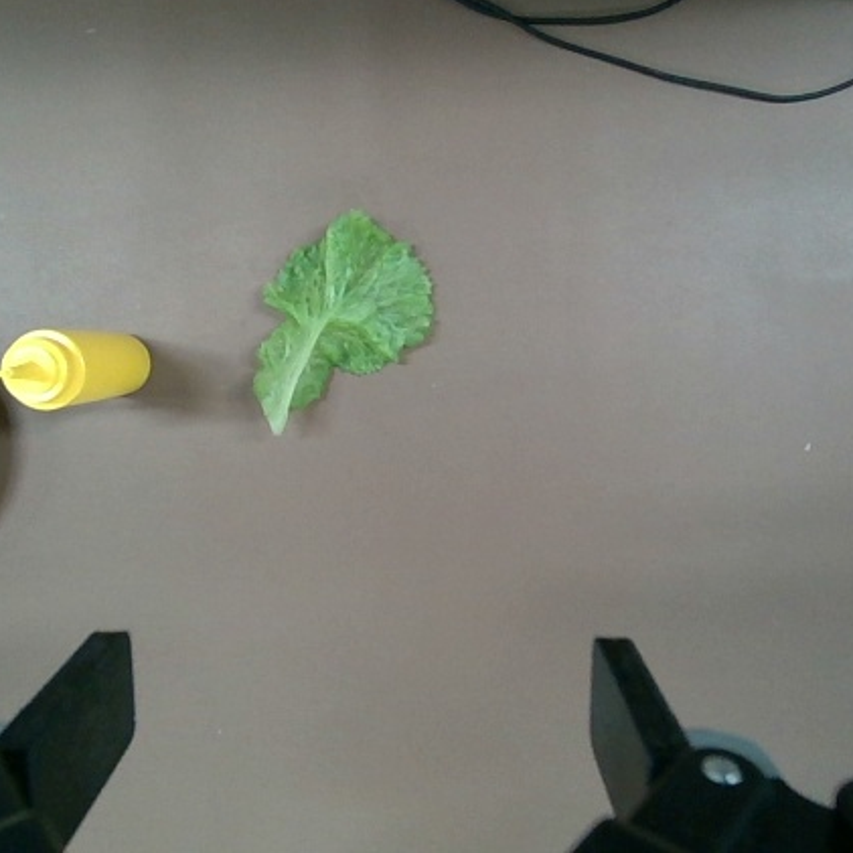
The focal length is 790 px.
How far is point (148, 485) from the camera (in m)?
0.605
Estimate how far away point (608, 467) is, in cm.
61.5
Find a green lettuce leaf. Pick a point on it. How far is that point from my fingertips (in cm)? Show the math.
Where the fingertips would meet: pixel (368, 655), depth ≈ 16.4 cm
Green lettuce leaf: pixel (355, 290), depth ≈ 59.0 cm
Ahead = object depth - fingertip depth = 59.0 - 16.4 = 42.6 cm
Right of the fingertips ≈ -3.8 cm
Down from the fingertips ≈ -11.9 cm
Straight-line distance = √(ahead² + right² + down²) = √(42.6² + (-3.8)² + (-11.9)²) = 44.4 cm
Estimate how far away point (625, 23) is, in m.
0.608
